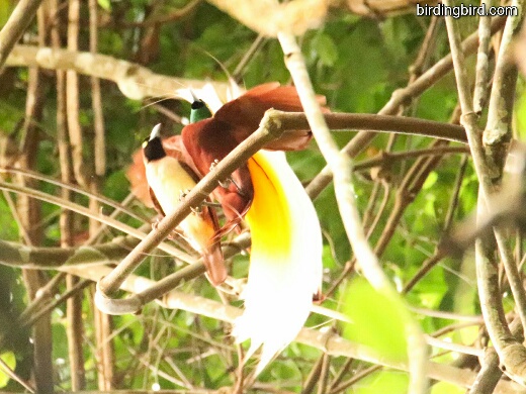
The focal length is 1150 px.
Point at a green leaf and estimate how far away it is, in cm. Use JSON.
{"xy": [375, 320], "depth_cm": 95.5}
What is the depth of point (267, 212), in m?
1.486
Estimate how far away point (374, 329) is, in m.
0.954
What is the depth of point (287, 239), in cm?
146.8
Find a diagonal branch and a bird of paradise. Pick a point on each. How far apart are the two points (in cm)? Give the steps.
Diagonal branch: at (354, 223), depth ≈ 105.7 cm
Bird of paradise: at (264, 219), depth ≈ 149.3 cm
Offset across the image ≈ 6.7 cm
Depth offset = 149.3 - 105.7 = 43.6 cm
Distance = √(offset across the image² + depth offset²) = √(6.7² + 43.6²) = 44.1 cm
